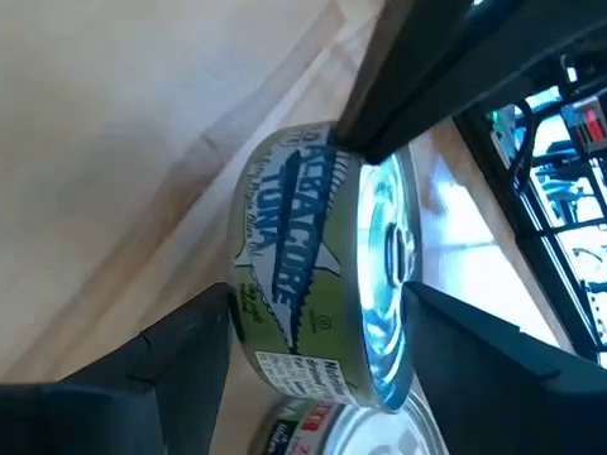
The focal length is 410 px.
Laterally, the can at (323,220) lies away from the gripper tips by 0.1 inches left.
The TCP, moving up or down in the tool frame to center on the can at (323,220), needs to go 1.0 inches up.
